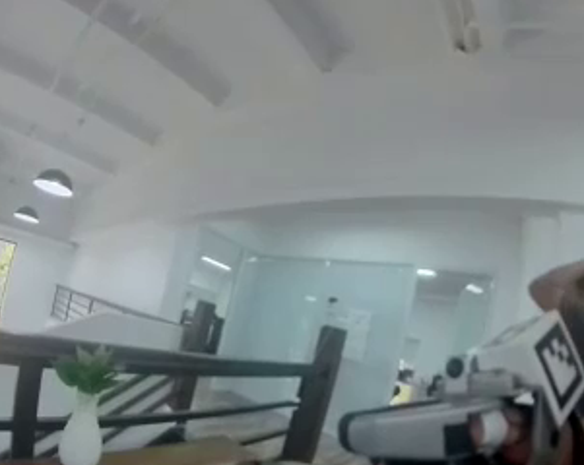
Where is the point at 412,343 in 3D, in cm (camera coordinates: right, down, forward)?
(180.4, 153.7, 399.1)

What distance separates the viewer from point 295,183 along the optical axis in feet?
8.257

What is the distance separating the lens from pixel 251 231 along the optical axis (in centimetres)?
485.0

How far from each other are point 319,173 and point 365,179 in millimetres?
407

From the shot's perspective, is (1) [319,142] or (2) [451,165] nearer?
(2) [451,165]

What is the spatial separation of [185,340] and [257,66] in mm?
3021

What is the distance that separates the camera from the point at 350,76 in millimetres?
2756

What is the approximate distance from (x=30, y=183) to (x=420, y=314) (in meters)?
7.735

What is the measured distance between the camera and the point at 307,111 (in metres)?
2.848

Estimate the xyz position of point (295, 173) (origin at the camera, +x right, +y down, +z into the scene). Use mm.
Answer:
(36, -500, 2569)

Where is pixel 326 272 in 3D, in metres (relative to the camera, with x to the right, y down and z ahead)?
(0.531, 0.584, 4.429)

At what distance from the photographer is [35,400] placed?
1.552 ft

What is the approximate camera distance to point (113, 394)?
73.49 inches

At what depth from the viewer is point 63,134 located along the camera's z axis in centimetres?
424.0

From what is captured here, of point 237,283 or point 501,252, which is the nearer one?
point 501,252

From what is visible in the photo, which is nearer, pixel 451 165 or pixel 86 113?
pixel 451 165

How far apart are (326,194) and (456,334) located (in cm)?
285.6

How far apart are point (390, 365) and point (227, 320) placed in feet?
8.800

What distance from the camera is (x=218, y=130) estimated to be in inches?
141.97

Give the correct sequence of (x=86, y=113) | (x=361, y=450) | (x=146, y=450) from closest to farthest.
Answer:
(x=361, y=450), (x=146, y=450), (x=86, y=113)

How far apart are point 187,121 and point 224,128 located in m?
1.005

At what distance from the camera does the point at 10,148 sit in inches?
165.63

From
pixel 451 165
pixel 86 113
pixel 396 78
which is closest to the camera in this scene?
pixel 451 165
